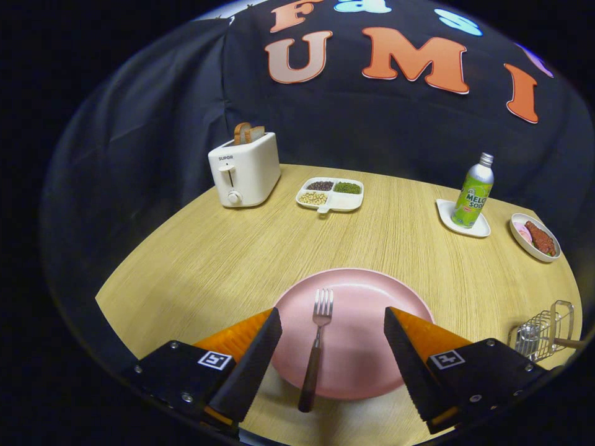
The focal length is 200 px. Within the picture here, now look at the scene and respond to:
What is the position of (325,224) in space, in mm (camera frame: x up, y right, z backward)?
(-4, 57, -417)

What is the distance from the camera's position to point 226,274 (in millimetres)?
319

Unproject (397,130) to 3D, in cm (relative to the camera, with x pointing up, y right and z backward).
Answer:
(37.6, 32.7, -57.1)

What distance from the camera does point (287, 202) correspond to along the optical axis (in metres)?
0.512

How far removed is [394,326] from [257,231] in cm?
34.3

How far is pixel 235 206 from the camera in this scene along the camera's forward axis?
49.3cm

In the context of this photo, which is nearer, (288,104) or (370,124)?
(370,124)

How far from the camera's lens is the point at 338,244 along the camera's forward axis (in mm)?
362

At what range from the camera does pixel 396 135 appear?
1.921 ft

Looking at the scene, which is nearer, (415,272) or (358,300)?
(358,300)

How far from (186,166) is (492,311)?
3.907ft

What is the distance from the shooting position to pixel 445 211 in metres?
0.403

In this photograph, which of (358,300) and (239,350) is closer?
(239,350)

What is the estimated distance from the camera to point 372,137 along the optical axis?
63.3 centimetres

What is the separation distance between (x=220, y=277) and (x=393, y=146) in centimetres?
69.1

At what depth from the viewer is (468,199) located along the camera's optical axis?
1.014 feet

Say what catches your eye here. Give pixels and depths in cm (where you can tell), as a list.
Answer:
- pink plate [360,371]: 16.0 cm
- fork [315,347]: 17.9 cm
- wire cutlery holder [542,337]

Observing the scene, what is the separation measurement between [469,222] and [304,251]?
1.216 ft
